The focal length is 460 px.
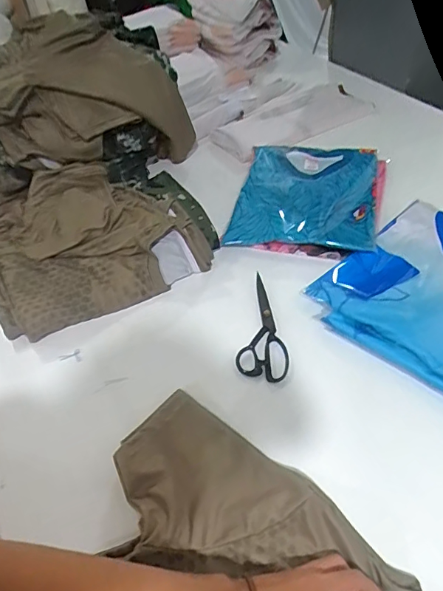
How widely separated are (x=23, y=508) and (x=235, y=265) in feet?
1.624

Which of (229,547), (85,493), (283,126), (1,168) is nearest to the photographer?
(229,547)

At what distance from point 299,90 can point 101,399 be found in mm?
942

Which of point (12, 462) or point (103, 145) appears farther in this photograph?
point (103, 145)

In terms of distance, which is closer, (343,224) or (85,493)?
(85,493)

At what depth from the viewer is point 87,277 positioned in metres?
0.805

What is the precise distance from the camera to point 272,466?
57.3 centimetres

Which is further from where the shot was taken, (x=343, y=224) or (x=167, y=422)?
(x=343, y=224)

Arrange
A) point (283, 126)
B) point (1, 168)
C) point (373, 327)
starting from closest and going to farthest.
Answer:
point (373, 327), point (1, 168), point (283, 126)

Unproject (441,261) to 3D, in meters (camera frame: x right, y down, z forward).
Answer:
(0.354, -0.054, 0.748)

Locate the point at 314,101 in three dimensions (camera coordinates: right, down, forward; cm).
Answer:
(23.4, -48.5, 116.0)

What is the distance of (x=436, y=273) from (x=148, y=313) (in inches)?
18.61

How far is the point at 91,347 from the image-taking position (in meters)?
0.755

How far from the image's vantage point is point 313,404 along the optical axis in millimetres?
656

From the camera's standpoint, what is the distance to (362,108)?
116.3 centimetres

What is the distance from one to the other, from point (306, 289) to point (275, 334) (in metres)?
0.105

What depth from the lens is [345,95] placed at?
1179 millimetres

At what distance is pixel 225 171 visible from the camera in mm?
1015

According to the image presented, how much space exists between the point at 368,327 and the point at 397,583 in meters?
0.330

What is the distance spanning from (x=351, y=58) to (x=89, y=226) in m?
0.939

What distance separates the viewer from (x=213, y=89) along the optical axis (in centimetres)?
121.4

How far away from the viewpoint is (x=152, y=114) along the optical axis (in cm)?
116.9

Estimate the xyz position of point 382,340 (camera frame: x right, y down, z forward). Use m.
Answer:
(0.233, 0.066, 0.674)
